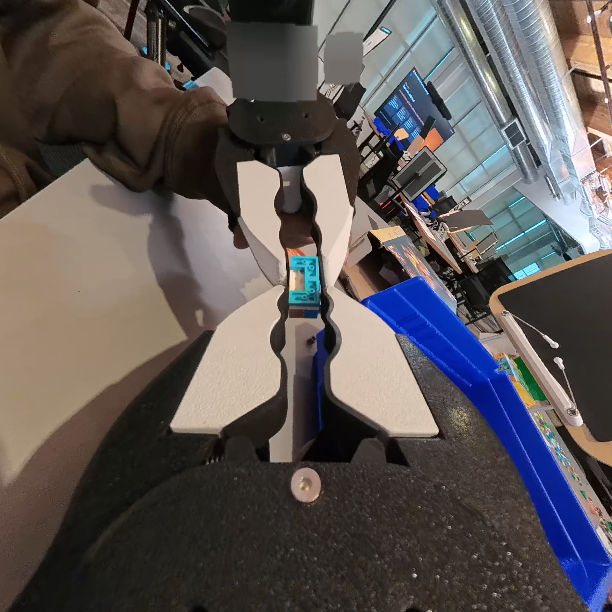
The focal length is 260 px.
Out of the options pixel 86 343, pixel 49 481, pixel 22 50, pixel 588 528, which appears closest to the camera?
pixel 49 481

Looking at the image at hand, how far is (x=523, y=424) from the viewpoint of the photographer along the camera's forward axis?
34.5 centimetres

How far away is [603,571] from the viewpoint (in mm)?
238

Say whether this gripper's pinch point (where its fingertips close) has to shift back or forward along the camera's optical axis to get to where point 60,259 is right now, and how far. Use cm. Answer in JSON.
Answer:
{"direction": "forward", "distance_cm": 4.6}

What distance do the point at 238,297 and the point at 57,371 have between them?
15.9cm

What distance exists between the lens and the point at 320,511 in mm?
46

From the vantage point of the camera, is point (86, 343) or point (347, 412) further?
point (86, 343)

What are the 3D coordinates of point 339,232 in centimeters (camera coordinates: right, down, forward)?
(2.0, -4.4, 15.5)

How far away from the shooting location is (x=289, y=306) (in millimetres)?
135

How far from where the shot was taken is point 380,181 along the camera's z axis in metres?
2.458

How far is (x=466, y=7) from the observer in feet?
14.737

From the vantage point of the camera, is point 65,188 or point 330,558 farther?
point 65,188

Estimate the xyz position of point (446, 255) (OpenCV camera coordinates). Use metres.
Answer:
(1.338, -0.479, 2.452)

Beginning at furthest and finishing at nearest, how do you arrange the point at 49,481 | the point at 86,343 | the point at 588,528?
1. the point at 588,528
2. the point at 86,343
3. the point at 49,481

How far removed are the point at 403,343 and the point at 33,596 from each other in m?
0.098

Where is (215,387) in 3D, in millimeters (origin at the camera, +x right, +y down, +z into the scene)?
(-26, 23, 73)

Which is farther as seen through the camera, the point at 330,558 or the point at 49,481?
the point at 49,481

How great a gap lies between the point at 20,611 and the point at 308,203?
0.181 meters

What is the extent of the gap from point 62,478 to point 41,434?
0.026m

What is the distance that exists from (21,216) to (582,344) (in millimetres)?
725

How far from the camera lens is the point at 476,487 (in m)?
0.054

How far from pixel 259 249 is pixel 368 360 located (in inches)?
3.80

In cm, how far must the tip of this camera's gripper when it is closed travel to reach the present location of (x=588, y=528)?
40.7

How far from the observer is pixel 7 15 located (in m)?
0.205

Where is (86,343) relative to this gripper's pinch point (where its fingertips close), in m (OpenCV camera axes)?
(-0.148, 0.034, 0.029)

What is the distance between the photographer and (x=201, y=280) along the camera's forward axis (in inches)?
10.45

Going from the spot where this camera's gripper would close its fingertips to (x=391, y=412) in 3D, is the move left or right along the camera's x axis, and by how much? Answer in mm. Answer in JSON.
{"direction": "right", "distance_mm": 23}
